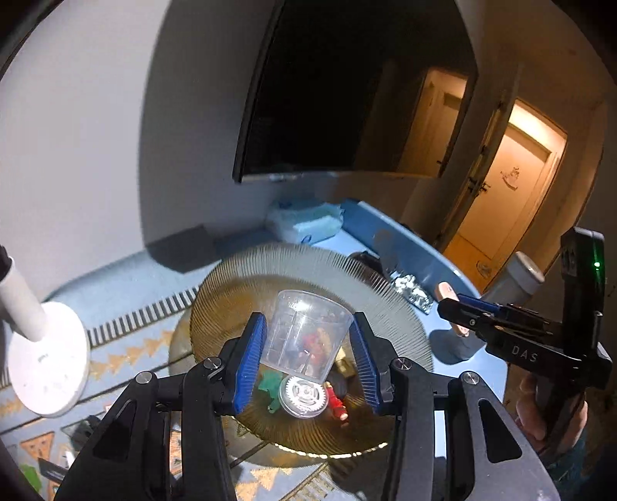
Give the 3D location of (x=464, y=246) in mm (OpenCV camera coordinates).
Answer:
(2331, -159, 2917)

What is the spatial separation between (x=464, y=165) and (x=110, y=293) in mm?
2078

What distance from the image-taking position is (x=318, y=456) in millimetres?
124

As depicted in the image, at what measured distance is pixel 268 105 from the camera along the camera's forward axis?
195 mm

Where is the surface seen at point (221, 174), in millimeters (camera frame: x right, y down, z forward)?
(-126, -123, 323)

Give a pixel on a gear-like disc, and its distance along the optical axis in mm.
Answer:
[303, 397], 189 mm

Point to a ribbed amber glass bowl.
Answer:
[239,278]

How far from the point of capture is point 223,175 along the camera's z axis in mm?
327

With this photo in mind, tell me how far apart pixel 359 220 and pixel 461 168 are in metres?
1.570

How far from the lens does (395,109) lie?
341 millimetres

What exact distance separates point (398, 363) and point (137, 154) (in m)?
0.315

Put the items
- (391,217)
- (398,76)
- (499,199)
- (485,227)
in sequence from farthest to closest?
(485,227)
(499,199)
(391,217)
(398,76)

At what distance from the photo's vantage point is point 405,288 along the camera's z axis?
0.431 meters

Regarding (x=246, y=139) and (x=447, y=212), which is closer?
(x=246, y=139)

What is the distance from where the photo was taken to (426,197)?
50.58 inches

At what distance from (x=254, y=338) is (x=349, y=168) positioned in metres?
0.324

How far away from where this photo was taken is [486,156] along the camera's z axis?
127.8 centimetres

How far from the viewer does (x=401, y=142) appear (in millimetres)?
427

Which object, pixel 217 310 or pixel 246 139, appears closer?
pixel 246 139
